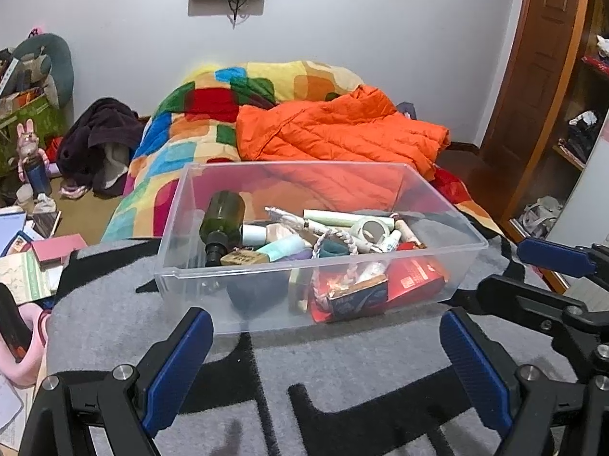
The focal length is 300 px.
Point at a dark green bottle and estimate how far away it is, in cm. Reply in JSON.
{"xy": [224, 216], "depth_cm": 26.8}
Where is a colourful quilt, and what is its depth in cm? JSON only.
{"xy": [194, 123], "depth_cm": 69.6}
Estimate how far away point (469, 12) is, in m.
1.531
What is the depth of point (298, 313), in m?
0.217
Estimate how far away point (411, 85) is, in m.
1.878
